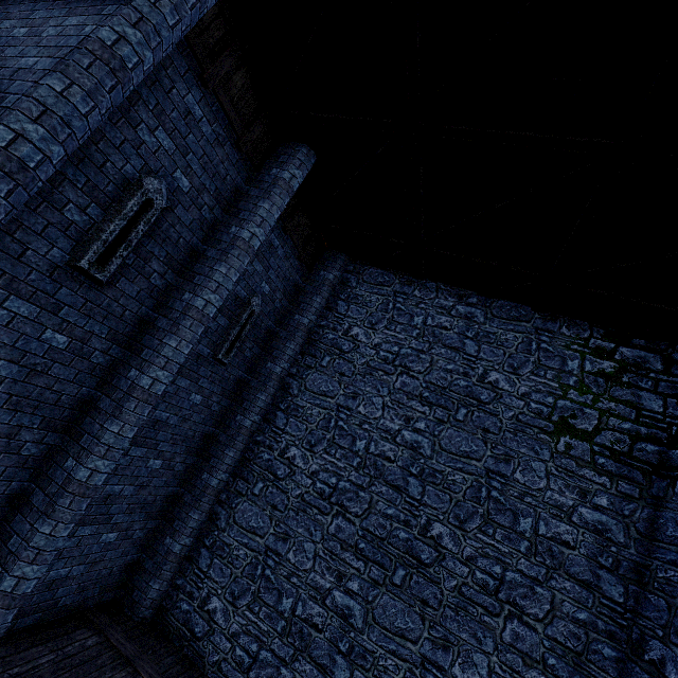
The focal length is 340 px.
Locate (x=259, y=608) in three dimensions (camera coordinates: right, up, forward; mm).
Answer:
(-1633, -5505, 6922)

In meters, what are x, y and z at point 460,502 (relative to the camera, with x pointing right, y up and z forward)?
(2.46, -3.32, 6.87)

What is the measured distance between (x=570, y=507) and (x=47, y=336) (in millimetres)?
9094

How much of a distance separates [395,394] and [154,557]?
650 centimetres

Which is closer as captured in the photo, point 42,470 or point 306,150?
point 42,470

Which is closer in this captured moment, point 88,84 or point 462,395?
point 88,84

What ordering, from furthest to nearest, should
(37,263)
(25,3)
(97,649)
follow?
(97,649), (25,3), (37,263)

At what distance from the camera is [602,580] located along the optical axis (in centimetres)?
590

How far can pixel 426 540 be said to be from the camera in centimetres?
673

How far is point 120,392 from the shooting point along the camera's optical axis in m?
5.29

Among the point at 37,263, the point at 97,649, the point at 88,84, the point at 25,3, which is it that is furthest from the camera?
the point at 97,649

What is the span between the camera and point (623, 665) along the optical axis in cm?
532

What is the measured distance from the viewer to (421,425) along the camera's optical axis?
25.1ft

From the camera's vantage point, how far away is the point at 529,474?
6797 millimetres

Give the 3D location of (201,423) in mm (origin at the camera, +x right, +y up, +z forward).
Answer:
(-3187, -1956, 7875)

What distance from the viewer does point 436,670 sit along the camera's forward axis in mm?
5918

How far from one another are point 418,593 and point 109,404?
6446 millimetres

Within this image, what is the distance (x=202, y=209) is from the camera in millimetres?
5988

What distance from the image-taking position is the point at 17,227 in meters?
3.90

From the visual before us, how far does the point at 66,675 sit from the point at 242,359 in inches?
236

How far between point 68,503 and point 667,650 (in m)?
8.91

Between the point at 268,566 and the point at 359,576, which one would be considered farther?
the point at 268,566

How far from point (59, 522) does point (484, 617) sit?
7062 millimetres
